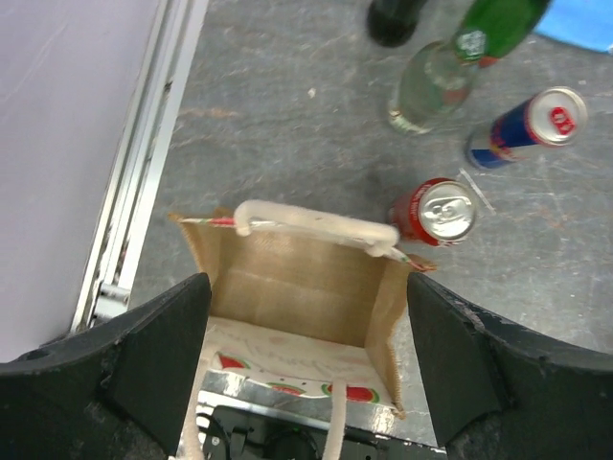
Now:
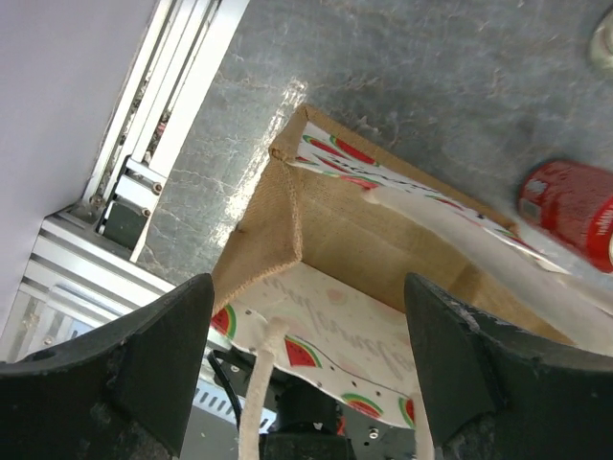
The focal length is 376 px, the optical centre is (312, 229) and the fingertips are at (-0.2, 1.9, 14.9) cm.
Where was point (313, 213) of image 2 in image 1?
[245, 281]
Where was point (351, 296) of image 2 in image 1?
[293, 339]
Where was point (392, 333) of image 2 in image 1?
[329, 356]
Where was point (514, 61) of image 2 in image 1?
[347, 141]
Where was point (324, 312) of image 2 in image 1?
[263, 347]
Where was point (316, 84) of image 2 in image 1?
[222, 192]
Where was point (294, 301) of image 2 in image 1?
[232, 339]
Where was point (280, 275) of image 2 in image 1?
[222, 327]
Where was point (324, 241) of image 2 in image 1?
[260, 302]
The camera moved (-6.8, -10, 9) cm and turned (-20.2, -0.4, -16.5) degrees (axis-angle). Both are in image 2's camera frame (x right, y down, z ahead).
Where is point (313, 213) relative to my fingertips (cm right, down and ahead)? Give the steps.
In image 1: (245, 281)
Lens distortion: small
With the camera's turn undone = (245, 281) rotated by (20.2, 0.4, 16.5) degrees = (253, 127)
Shift in y = 127 − 213 = -86 px
Pixels from centre = 127 − 229 = -102 px
Depth = (focal length × move down − pixels from centre × move ahead) / shift = (376 × (-10) − (-102) × 9) / (-86) = (-3760 − (-918)) / (-86) = -2842 / (-86) = 33.0 cm
Right of the camera = (x − centre x) × depth / focal length = (313 − 312) × 33.0 / 376 = 0.1 cm
Down from the camera = (y − centre y) × depth / focal length = (213 − 229) × 33.0 / 376 = -1.4 cm
Offset = (right, down, depth) − fingertips = (0.1, -1.4, 33.0) − (-0.2, 1.9, 14.9) = (0.3, -3.3, 18.1) cm
Is that point where the fingertips would close? no
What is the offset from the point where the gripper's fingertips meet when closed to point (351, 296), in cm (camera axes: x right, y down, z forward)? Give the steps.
In image 1: (293, 339)
Lens distortion: small
With the camera's turn undone = (293, 339) rotated by (20.2, 0.4, 16.5) degrees = (286, 196)
Shift in y = 196 − 296 = -100 px
Pixels from centre = 196 − 229 = -33 px
Depth = (focal length × move down − pixels from centre × move ahead) / shift = (376 × (-10) − (-33) × 9) / (-100) = (-3760 − (-297)) / (-100) = -3463 / (-100) = 34.6 cm
Right of the camera = (x − centre x) × depth / focal length = (351 − 312) × 34.6 / 376 = 3.6 cm
Down from the camera = (y − centre y) × depth / focal length = (296 − 229) × 34.6 / 376 = 6.2 cm
Offset = (right, down, depth) − fingertips = (3.6, 6.2, 34.6) − (-0.2, 1.9, 14.9) = (3.8, 4.3, 19.7) cm
Is that point where the fingertips would close? no
